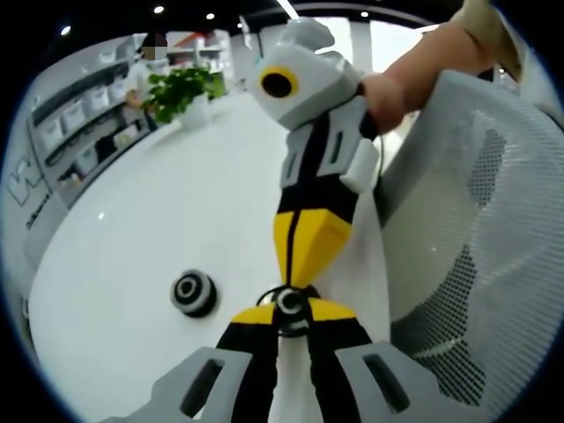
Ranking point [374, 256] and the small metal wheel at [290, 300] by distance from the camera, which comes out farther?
point [374, 256]

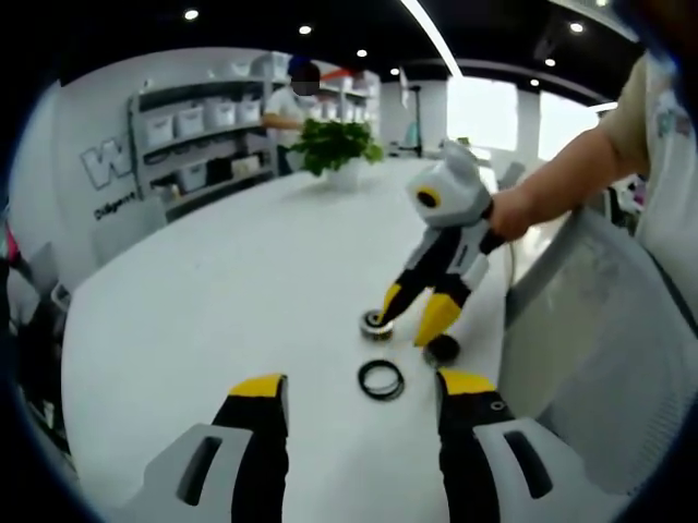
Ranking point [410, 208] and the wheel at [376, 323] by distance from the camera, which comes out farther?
point [410, 208]

